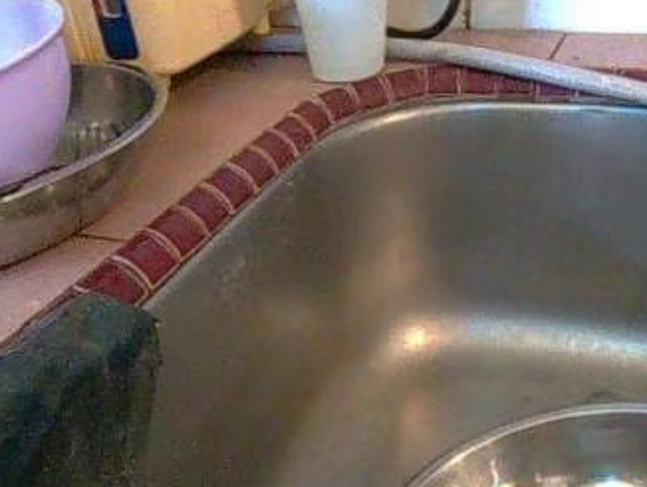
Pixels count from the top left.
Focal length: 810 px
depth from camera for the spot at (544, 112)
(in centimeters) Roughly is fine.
It's roughly 37cm from the lens.
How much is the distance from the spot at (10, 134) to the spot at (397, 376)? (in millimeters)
About 228mm.
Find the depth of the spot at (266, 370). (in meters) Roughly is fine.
The depth is 0.33m.
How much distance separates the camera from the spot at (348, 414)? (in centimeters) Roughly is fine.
It's 38cm away.
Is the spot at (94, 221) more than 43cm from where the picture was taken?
no
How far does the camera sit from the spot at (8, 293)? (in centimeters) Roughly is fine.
I'd estimate 25cm.
